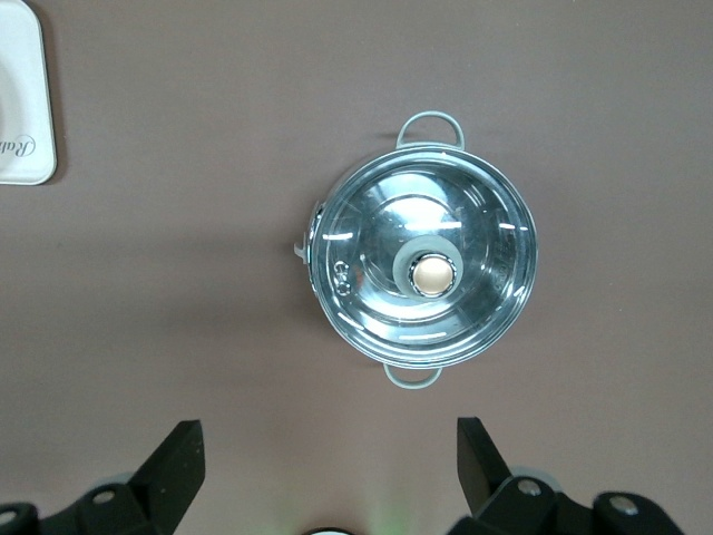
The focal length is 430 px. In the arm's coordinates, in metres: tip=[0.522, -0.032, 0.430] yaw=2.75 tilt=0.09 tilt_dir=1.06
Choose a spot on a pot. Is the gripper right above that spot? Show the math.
Pot: pixel (417, 251)
Spot straight below the gripper: (349, 265)
Offset right in the image ≈ 0.067 m
Offset up in the image ≈ 0.024 m
Image right, in the arm's axes = (cos(yaw), sin(yaw)) = (cos(2.75), sin(2.75)) = (-0.924, 0.382)
Image up, in the arm's axes = (-sin(yaw), cos(yaw)) = (-0.382, -0.924)
Move = offset right × image right + offset up × image up = 0.067 × (-0.924, 0.382) + 0.024 × (-0.382, -0.924) = (-0.071, 0.003) m
New position = tip + move = (0.522, -0.032) + (-0.071, 0.003) = (0.451, -0.029) m
Distance to move = √((-0.071)² + 0.003²) = 0.071 m
Lined up (within 0.02 m)? 0.071 ≥ 0.02, so no
